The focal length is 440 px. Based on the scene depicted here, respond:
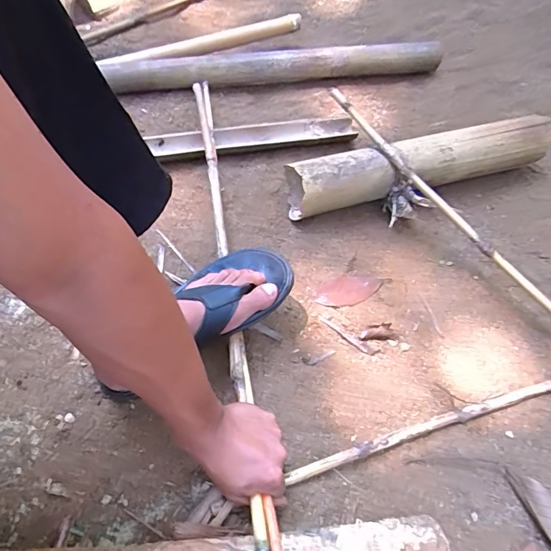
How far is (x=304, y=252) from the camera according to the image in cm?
72.6

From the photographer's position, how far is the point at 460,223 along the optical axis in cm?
70.2

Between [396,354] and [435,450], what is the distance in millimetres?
137

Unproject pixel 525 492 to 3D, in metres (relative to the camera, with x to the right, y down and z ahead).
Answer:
(0.293, 0.257, 0.522)

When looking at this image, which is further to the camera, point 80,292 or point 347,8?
point 347,8

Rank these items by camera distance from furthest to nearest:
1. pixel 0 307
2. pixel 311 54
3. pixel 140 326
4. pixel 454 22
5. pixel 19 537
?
1. pixel 454 22
2. pixel 311 54
3. pixel 0 307
4. pixel 19 537
5. pixel 140 326

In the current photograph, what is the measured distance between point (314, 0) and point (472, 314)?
920mm

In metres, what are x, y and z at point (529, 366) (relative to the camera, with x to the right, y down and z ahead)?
(0.356, 0.130, 0.638)

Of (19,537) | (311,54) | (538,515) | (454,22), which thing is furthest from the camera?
(454,22)

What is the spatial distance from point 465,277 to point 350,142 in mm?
345

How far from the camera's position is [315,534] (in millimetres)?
435

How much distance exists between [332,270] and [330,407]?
22.5 centimetres

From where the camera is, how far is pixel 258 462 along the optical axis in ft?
1.415

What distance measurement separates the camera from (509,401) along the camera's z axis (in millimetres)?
595

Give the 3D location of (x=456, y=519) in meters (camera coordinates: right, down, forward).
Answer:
(0.211, 0.286, 0.511)

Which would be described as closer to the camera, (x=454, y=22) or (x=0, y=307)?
(x=0, y=307)

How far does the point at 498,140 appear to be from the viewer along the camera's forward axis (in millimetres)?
793

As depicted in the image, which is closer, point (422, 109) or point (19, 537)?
point (19, 537)

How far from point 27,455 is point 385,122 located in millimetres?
870

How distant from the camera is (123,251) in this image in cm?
27.1

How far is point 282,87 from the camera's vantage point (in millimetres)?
981

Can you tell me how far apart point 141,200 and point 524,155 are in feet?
2.354

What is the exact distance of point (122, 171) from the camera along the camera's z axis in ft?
1.110
